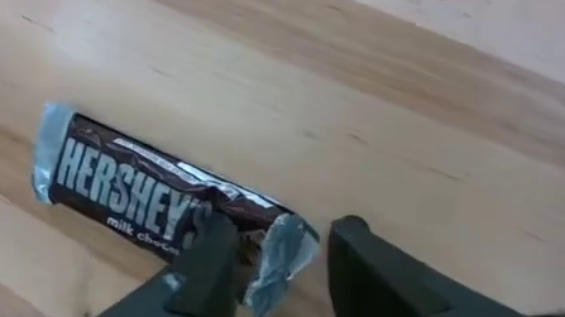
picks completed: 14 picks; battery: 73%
### Where along the depth axis is the spot at pixel [115, 236], counting from the camera? No need to be exact.
Close to 10 centimetres.

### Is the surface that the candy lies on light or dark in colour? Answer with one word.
Light

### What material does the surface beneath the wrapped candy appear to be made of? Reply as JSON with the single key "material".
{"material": "wood"}

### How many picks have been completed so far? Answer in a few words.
14 picks

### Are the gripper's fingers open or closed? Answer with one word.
Open

### The spot at pixel [506, 265] is how far from the camera? No need to be exact.
It's roughly 9 centimetres from the lens.

### Which object lies further away from the lens, the dark brown bar at [134, 188] or the spot at pixel [473, 312]?
The dark brown bar at [134, 188] is more distant.

